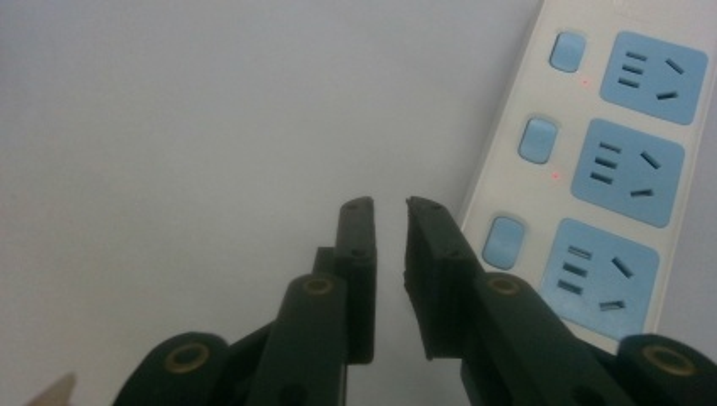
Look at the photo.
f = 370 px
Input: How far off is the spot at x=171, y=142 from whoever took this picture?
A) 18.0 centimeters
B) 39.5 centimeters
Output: A)
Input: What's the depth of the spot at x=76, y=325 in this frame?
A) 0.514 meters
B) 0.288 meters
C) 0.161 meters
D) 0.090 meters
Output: C)
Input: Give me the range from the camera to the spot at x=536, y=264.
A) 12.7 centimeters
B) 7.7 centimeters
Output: A)
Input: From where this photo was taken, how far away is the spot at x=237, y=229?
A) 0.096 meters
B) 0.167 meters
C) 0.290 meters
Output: B)
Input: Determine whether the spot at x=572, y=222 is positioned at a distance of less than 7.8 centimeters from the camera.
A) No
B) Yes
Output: A)
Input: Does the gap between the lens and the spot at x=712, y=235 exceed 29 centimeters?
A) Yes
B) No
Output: B)
